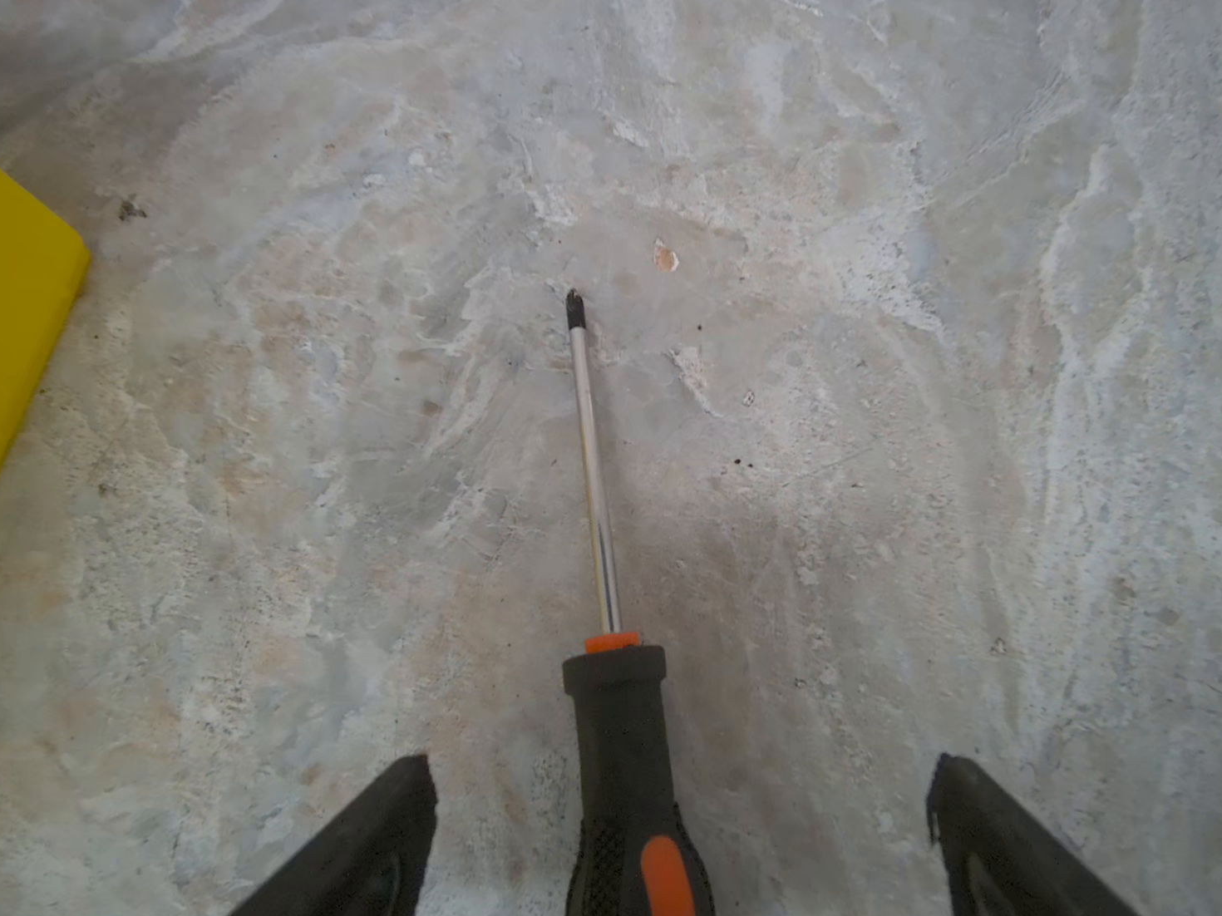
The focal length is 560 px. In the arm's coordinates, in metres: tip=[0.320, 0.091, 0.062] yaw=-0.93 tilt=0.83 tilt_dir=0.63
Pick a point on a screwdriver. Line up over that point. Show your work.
Screwdriver: pixel (638, 883)
Going straight down, the gripper lands at: (674, 758)
Gap right in the image ≈ -0.007 m
Gap up in the image ≈ -0.020 m
Image right, in the arm's axes = (cos(yaw), sin(yaw)) = (cos(-0.93), sin(-0.93)) = (0.598, -0.802)
Image up, in the arm's axes = (-sin(yaw), cos(yaw)) = (0.802, 0.598)
Move = gap right * image right + gap up * image up = -0.007 * (0.598, -0.802) + (-0.020) * (0.802, 0.598) = (-0.020, -0.006) m
New position = tip + move = (0.320, 0.091) + (-0.020, -0.006) = (0.300, 0.085) m
Length of the move = sqrt((-0.020)^2 + (-0.006)^2) = 0.021 m
Lined up before the move (within 0.02 m)? 0.021 >= 0.02, so no
